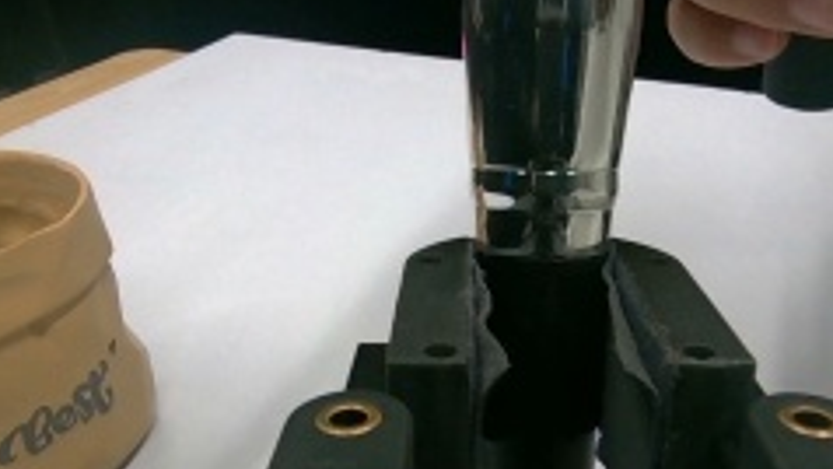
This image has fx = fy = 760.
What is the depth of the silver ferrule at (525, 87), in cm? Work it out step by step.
Physical size ≈ 1.7 cm
Edge pixels: (470, 87), (628, 87)
Size in the image = 628 - 470 = 158 px
Distance = focal length × physical size / size in the image = 760 × 1.7 / 158 = 8.2 cm
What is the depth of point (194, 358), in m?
0.260
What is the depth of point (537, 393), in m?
0.096
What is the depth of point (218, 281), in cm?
30.0
